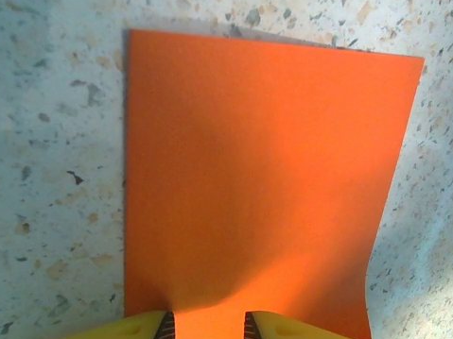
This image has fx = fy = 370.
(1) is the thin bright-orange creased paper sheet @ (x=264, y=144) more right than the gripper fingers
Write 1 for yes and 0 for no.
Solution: 1
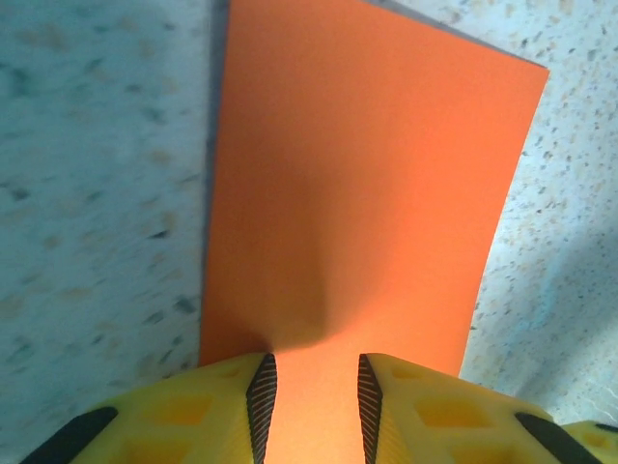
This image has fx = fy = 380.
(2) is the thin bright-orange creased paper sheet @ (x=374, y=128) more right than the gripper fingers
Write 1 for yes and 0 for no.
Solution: 1
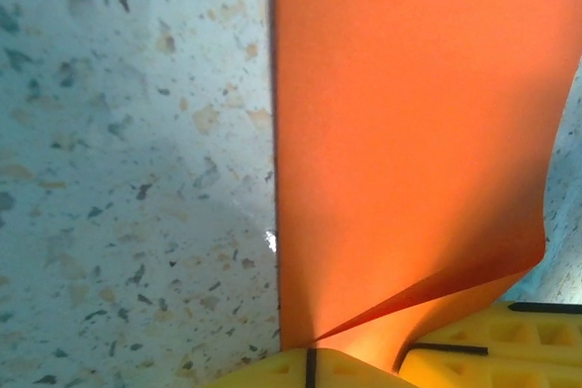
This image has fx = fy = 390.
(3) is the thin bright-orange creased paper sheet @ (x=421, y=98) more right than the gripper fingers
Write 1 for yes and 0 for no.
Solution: 1
